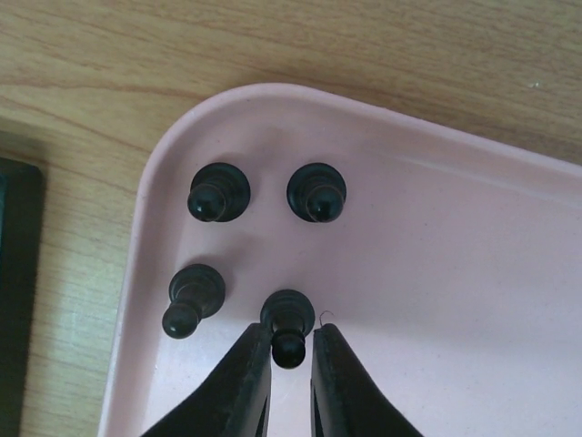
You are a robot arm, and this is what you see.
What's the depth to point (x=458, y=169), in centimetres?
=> About 9.5 centimetres.
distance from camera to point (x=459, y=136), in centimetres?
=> About 8.4 centimetres.
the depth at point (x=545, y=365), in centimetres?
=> About 11.1 centimetres.
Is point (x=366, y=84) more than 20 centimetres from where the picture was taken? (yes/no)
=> No.
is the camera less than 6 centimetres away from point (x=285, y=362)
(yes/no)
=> No.
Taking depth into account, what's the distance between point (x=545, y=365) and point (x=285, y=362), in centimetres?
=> About 8.6 centimetres.
